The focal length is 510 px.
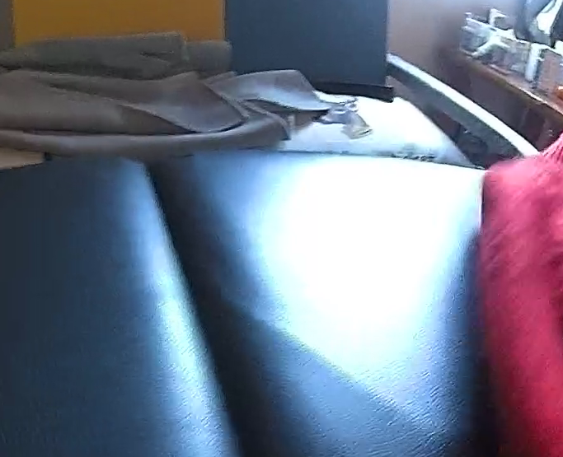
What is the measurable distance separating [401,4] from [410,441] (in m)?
1.35

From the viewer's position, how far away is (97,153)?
2.156ft

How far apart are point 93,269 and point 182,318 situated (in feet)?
0.24

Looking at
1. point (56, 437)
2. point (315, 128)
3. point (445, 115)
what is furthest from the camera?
point (445, 115)

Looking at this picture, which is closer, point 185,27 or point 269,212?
point 269,212

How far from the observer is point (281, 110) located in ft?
2.60

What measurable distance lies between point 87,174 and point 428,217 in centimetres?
30.0

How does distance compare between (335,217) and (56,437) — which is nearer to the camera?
(56,437)

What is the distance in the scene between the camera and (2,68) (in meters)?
0.74

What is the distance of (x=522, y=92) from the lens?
3.894ft

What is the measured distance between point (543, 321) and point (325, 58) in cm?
85.4

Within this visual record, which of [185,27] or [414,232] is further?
[185,27]

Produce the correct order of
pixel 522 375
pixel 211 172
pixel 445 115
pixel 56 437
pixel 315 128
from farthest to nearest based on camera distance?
pixel 445 115, pixel 315 128, pixel 211 172, pixel 522 375, pixel 56 437

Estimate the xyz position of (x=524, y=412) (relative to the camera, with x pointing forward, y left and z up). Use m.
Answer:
(0.223, -0.126, -0.081)

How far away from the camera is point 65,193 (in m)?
0.39

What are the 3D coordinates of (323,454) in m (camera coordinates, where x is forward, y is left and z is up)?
(0.222, -0.023, -0.104)

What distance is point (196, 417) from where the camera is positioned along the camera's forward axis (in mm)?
230

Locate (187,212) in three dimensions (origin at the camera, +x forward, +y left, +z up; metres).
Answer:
(0.387, 0.071, 0.013)

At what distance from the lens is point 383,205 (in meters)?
0.45

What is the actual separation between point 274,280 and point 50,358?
0.15 metres

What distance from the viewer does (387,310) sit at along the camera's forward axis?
323 mm

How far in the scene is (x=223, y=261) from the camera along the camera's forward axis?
340 millimetres

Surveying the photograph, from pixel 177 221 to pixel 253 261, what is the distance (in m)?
0.07
